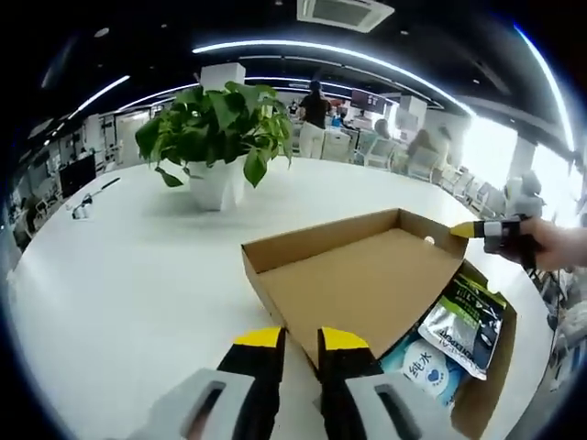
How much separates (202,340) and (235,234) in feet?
0.711

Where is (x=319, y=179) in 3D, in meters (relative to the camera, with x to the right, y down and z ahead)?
(0.062, -0.209, 0.660)

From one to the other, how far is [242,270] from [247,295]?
0.048m

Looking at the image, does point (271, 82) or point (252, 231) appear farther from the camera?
point (271, 82)

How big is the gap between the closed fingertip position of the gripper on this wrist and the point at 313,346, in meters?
0.032

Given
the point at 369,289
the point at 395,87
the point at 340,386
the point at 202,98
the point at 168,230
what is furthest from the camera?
the point at 395,87

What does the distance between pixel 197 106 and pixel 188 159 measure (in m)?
0.102

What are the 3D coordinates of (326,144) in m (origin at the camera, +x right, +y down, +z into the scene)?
(0.353, -1.393, 2.609)

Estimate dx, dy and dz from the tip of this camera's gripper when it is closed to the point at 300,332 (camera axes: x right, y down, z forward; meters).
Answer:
(0.001, 0.025, 0.019)

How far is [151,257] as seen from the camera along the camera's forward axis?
27.5 cm

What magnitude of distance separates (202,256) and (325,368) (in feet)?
0.966

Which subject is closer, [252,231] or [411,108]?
[252,231]

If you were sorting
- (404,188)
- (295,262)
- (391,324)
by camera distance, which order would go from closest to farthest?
(391,324)
(295,262)
(404,188)

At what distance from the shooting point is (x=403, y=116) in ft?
8.479

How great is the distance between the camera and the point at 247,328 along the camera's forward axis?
21.3 centimetres

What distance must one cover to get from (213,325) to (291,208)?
0.325 m

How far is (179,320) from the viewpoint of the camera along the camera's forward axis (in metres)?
0.200

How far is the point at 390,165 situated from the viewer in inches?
97.87

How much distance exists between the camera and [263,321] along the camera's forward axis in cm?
22.6

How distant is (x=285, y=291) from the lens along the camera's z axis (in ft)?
0.609

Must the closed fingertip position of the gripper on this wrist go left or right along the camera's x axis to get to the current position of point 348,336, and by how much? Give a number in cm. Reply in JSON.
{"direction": "right", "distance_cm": 2.8}

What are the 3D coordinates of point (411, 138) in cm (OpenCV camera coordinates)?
(200.8, -183.5, 280.0)

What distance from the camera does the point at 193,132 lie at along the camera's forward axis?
25.1 cm

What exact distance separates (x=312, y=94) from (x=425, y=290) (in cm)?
269.8

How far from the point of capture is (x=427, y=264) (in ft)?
0.723

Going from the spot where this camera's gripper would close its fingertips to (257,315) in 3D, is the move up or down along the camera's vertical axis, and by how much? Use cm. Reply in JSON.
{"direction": "down", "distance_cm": 4.9}

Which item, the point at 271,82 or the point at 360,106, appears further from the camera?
the point at 271,82
